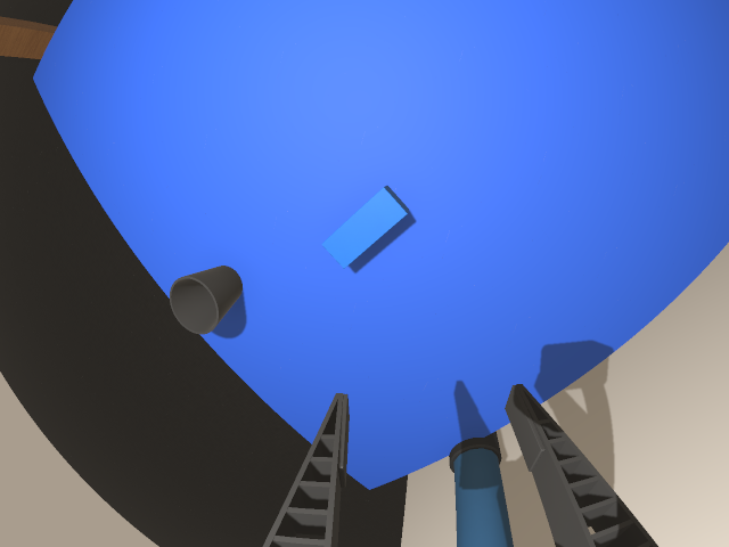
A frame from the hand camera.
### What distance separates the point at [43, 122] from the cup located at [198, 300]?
Around 77.6 inches

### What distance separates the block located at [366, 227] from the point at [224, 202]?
Around 8.4 inches

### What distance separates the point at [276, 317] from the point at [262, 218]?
Around 5.7 inches

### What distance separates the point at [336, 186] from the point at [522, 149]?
Around 9.2 inches

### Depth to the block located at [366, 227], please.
Around 14.8 inches

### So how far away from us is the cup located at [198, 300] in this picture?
Around 17.8 inches

